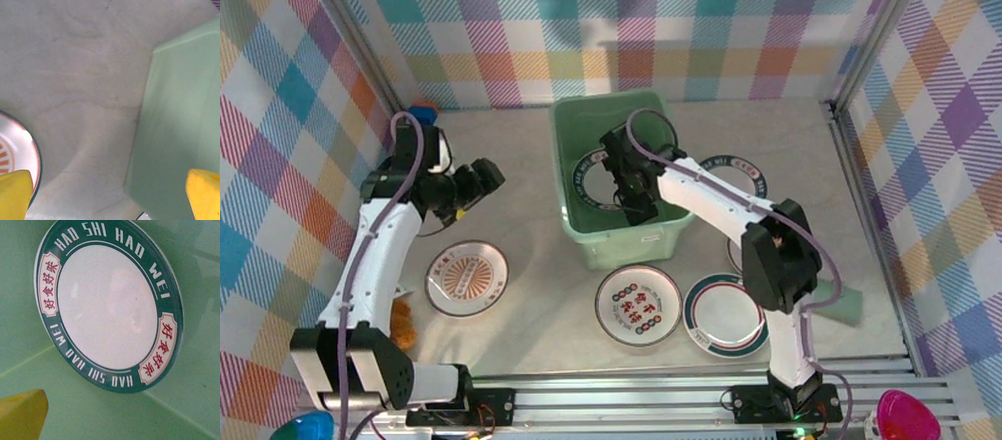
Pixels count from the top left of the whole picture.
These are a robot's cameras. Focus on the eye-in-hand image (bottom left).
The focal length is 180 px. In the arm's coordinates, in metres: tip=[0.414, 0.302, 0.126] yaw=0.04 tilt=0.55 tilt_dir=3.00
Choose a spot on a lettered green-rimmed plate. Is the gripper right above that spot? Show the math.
Lettered green-rimmed plate: at (110, 307)
Where the gripper would land: (177, 349)
Offset right in the picture ≈ -0.079 m
Offset up in the picture ≈ 0.022 m
Picture right, in the arm's axes = (cos(yaw), sin(yaw)) = (cos(0.04), sin(0.04)) = (0.999, 0.040)
Picture up, in the arm's axes = (-sin(yaw), cos(yaw)) = (-0.040, 0.999)
Move = offset right * picture right + offset up * picture up = -0.079 * (0.999, 0.040) + 0.022 * (-0.040, 0.999) = (-0.080, 0.019) m
Goal = tip + move = (0.414, 0.302) + (-0.080, 0.019) = (0.334, 0.321) m
Length of the move = sqrt((-0.080)^2 + 0.019^2) = 0.082 m
Lined up (within 0.02 m)? 0.082 >= 0.02, so no
